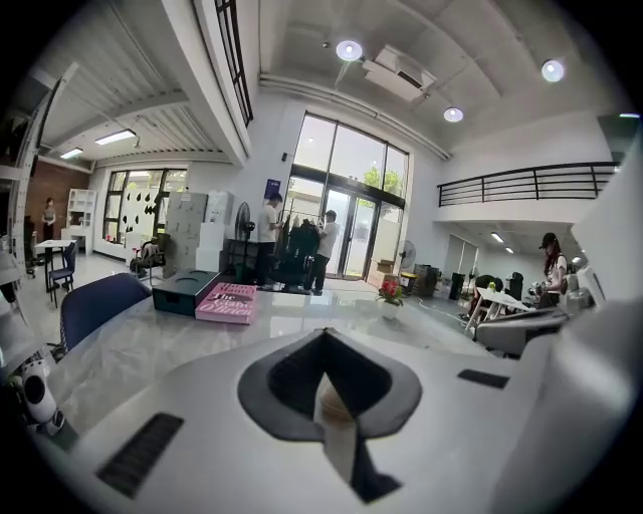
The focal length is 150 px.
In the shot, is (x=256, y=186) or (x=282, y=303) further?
(x=256, y=186)

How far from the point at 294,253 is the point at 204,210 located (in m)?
2.027

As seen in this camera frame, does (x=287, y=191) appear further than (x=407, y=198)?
No

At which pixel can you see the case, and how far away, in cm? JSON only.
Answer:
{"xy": [185, 294], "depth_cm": 33.7}

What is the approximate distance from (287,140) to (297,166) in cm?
66.6

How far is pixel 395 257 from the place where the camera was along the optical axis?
4.417m

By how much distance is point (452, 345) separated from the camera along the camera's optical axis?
1.278 ft

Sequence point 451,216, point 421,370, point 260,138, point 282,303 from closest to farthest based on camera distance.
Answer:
point 421,370 < point 282,303 < point 260,138 < point 451,216

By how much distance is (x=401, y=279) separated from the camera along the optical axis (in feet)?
12.374

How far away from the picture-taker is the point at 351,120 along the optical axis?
3.327 m

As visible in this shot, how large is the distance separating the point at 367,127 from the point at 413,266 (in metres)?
4.349

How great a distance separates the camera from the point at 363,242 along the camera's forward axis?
13.869 feet

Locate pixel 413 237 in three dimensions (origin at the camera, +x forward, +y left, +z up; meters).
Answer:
(4.202, -2.775, 0.586)

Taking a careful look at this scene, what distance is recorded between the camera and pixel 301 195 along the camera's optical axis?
3.518m

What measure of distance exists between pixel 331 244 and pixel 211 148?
3246 millimetres

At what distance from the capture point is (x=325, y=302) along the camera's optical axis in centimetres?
65.8

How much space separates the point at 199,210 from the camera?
2394 mm

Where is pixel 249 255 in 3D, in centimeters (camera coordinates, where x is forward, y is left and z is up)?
(276.0, 140.0, 2.1)
